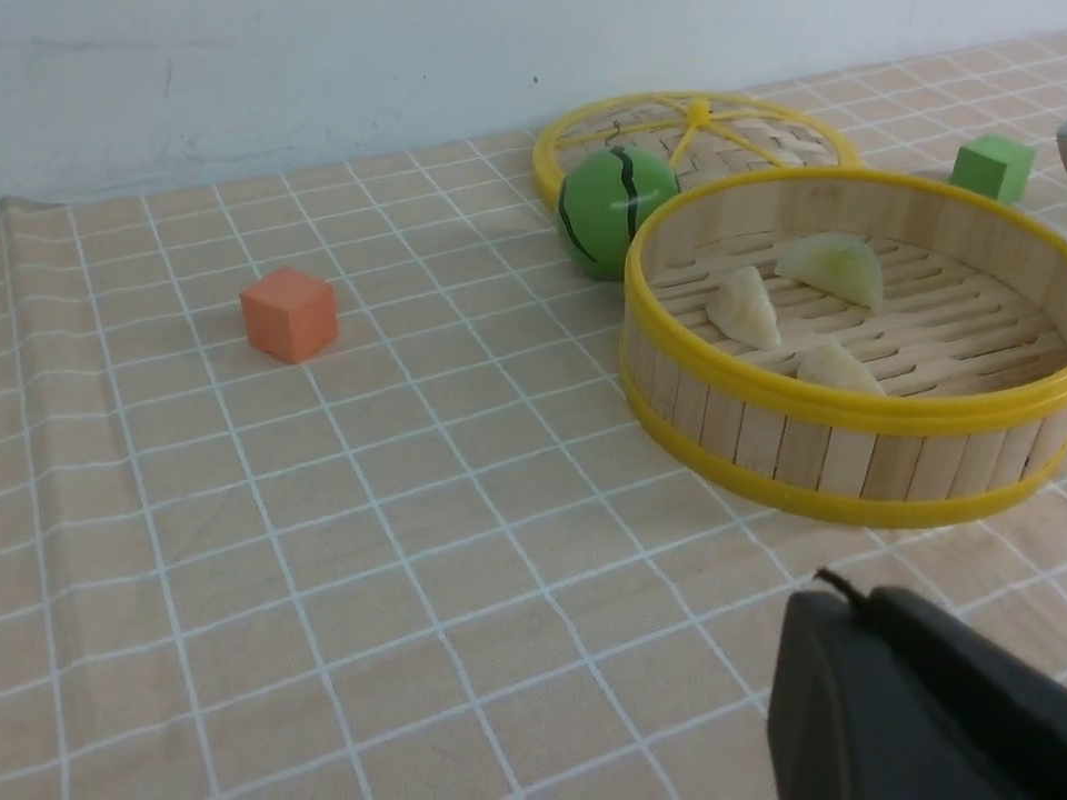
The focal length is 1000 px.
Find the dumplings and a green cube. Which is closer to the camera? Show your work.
Dumplings: pixel (745, 310), depth ≈ 50.2 cm
Green cube: pixel (991, 168), depth ≈ 62.3 cm
Depths: 50.2 < 62.3
Answer: dumplings
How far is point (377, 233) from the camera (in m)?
0.67
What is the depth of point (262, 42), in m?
0.68
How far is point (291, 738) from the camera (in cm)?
36.7
